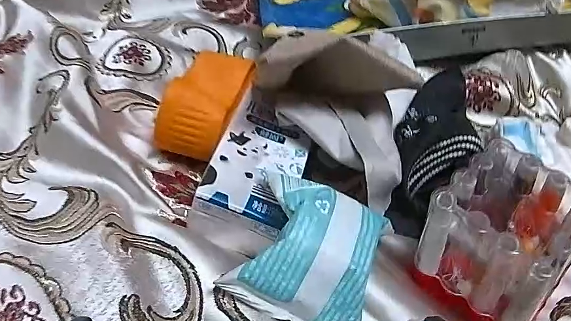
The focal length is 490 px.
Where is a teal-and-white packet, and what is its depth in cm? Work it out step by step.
Position in the image: (311, 269)
Edges: (290, 313), (341, 193)
Size in pixels = √((341 − 290)² + (313 − 193)²) = 130 px
Physical size ≈ 6.1 cm
Depth = focal length × physical size ÷ size in pixels = 490 × 6.1 ÷ 130 = 23.0 cm
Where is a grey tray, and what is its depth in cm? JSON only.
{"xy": [507, 37], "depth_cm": 38.0}
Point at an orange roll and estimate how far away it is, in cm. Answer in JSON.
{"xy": [203, 110], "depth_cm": 29.1}
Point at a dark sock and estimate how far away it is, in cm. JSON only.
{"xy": [439, 139], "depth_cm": 28.8}
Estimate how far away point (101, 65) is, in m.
0.41
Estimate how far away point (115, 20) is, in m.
0.50
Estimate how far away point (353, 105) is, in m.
0.31
